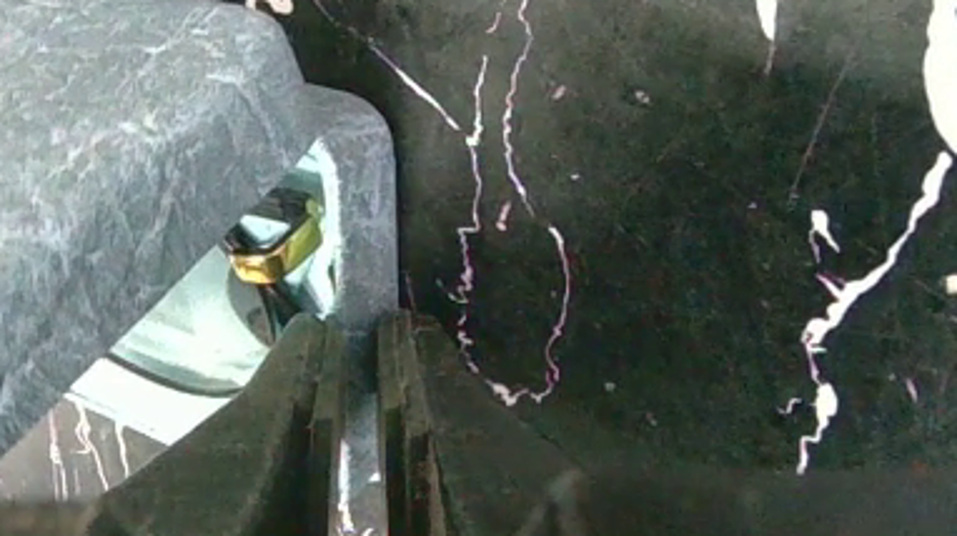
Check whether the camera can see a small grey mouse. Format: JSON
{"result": false}
Can the camera see the case right now? Format: JSON
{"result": true}
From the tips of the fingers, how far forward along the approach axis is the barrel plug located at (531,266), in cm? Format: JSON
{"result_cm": null}
